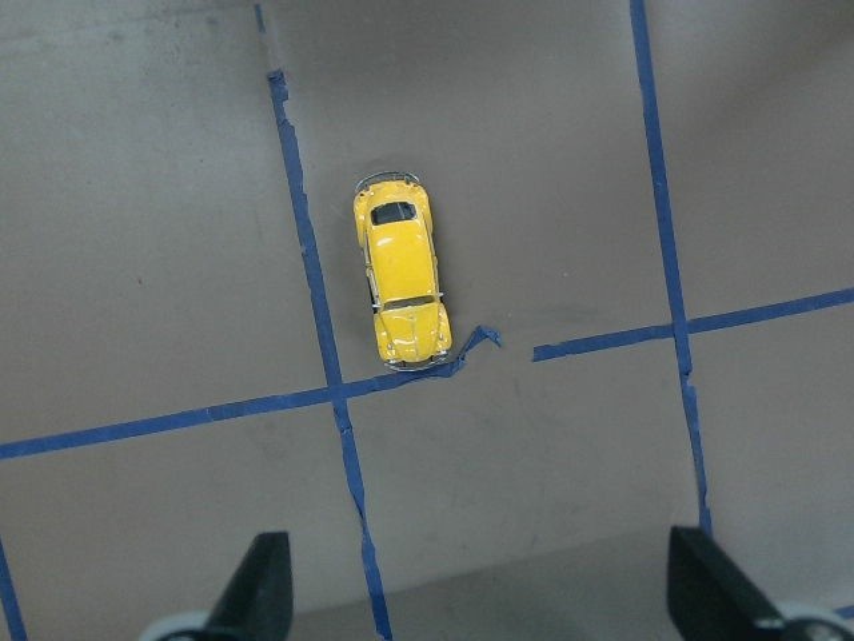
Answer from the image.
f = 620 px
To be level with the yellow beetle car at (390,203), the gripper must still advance 22.5 cm.
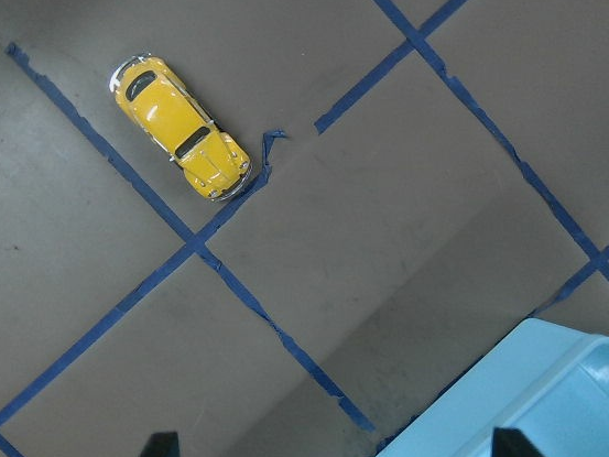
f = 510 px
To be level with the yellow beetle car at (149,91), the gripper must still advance 22.0 cm.
